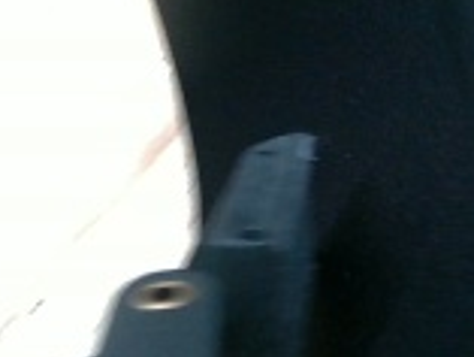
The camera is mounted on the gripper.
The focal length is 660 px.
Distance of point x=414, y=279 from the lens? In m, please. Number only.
0.106
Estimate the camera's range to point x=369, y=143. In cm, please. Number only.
14.0
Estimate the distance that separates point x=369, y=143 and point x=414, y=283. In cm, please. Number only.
4.2
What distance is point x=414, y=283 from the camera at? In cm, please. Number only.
10.6
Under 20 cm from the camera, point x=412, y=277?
yes
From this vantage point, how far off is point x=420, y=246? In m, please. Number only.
0.113
